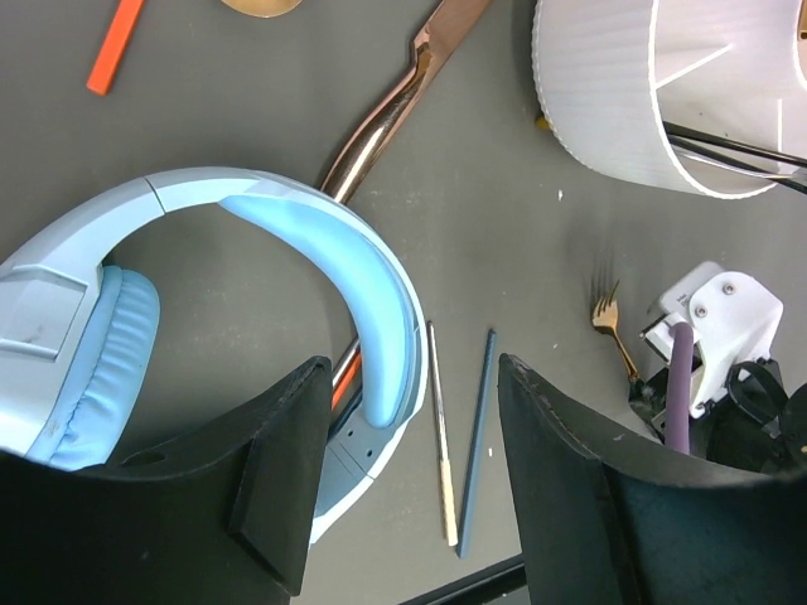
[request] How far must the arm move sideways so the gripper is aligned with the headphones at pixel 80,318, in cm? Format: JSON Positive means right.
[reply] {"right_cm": -10.7}
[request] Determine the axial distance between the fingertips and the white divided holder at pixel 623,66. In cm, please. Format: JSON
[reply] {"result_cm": 11.8}
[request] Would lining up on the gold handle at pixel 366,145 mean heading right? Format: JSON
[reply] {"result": false}
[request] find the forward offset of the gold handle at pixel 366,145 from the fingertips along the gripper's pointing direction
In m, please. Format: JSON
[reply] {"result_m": 0.133}
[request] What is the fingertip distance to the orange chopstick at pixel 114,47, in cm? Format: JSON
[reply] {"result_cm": 17.1}
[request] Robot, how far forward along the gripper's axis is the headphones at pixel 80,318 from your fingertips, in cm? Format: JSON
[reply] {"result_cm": 1.5}
